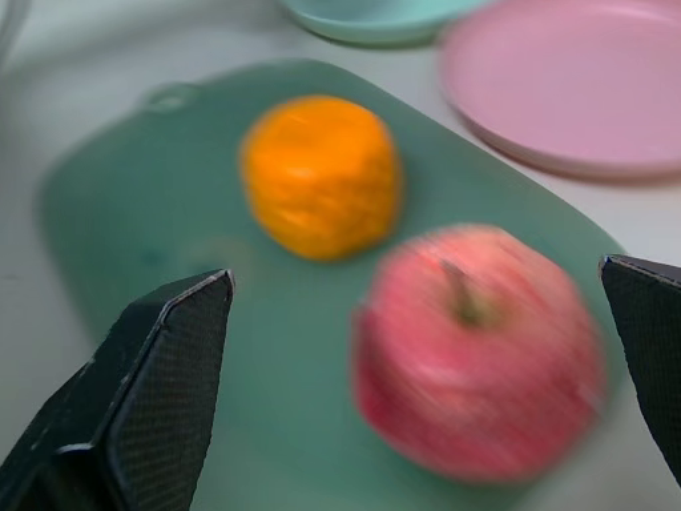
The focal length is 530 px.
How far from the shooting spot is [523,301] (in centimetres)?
14.7

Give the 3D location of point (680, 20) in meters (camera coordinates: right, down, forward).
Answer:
(0.223, -0.154, 0.330)

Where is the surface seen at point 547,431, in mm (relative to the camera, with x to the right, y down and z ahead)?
(54, 46, 133)

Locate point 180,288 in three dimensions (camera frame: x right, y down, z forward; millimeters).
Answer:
(-26, 5, 85)

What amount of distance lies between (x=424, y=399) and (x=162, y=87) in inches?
12.56

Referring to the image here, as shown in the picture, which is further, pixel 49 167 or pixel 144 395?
pixel 49 167

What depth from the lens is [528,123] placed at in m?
0.296

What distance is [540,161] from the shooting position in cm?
26.9

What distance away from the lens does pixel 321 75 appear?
36.2cm

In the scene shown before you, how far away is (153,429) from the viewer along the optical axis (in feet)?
0.219

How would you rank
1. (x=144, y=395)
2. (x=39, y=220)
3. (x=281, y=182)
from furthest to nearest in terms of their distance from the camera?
(x=39, y=220)
(x=281, y=182)
(x=144, y=395)

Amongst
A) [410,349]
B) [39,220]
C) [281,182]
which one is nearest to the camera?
[410,349]

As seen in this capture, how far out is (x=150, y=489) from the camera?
6.5 cm

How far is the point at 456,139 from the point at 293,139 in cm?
12.1

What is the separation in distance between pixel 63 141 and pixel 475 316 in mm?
308

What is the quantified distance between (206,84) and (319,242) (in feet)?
0.664

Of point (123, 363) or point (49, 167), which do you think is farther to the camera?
point (49, 167)

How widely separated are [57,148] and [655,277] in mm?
354

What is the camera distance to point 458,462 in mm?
140

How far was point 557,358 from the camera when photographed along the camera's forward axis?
0.133 meters

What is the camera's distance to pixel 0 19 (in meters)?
0.488

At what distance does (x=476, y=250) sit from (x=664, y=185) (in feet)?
0.504

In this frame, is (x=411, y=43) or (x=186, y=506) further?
(x=411, y=43)
